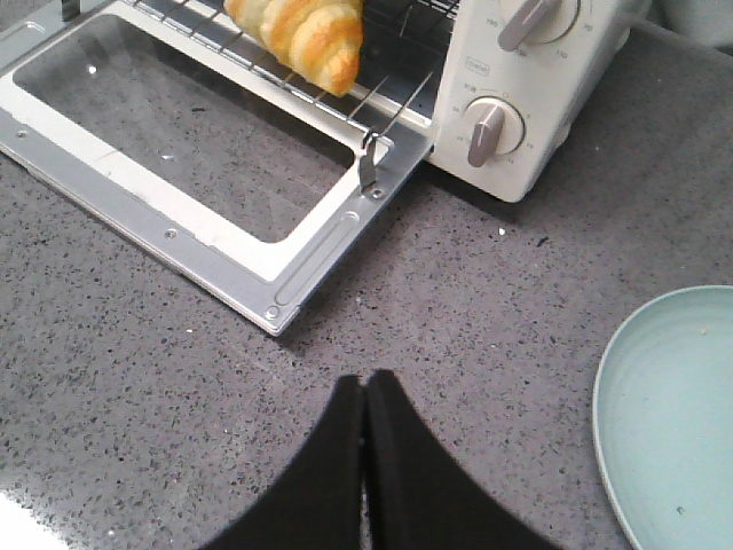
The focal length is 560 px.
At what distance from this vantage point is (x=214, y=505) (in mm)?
268

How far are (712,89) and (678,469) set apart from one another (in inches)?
13.56

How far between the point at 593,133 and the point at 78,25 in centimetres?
38.4

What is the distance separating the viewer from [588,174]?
413mm

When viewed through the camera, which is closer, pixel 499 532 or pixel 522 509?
pixel 499 532

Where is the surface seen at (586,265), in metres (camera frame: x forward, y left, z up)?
(0.367, -0.141, -0.002)

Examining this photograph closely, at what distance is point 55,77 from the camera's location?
390 mm

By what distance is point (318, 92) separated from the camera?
37.6 cm

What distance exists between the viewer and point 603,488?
289 millimetres

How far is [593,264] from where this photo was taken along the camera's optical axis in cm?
36.9

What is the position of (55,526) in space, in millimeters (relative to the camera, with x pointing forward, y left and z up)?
(258, 144, -120)

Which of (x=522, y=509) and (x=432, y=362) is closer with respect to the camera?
(x=522, y=509)

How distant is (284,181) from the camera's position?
15.03 inches

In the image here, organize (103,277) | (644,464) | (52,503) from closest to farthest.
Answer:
(52,503)
(644,464)
(103,277)

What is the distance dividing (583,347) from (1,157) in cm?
38.9

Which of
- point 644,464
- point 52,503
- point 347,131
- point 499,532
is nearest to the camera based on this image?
point 499,532

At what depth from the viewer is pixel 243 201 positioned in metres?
0.369

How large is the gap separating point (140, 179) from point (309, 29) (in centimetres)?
13.0

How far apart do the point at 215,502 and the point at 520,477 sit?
15.2cm

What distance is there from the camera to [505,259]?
364mm

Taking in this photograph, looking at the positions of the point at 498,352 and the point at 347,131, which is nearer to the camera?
the point at 498,352

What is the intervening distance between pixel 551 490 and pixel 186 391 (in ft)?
0.640

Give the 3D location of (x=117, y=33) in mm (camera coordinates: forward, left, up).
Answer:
(418, 187, 169)
